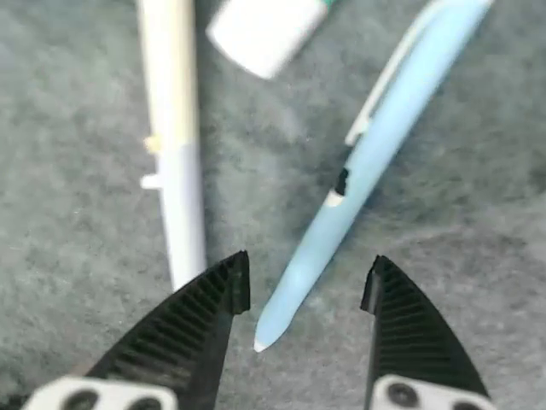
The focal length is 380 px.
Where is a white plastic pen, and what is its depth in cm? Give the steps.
Pixel: (171, 128)
Edge pixels: (147, 145), (198, 143)
Size in the image = sqrt((198 - 147)**2 + (145 - 143)**2) = 51 px
Real size ~ 1.4 cm
Distance = focal length * real size / size in the image = 380 * 1.4 / 51 = 10.4 cm
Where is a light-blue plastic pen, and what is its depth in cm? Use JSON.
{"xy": [375, 145], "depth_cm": 11.1}
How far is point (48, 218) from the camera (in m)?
0.138
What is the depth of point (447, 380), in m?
0.080
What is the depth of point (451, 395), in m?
0.073
